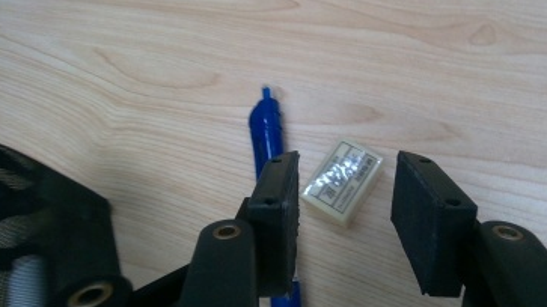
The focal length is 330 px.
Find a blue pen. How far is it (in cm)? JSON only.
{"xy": [264, 121], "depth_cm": 15.5}
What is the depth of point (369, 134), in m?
0.154
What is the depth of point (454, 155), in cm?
14.3
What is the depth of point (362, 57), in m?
0.173
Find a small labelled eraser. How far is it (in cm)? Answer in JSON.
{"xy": [338, 188], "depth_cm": 13.3}
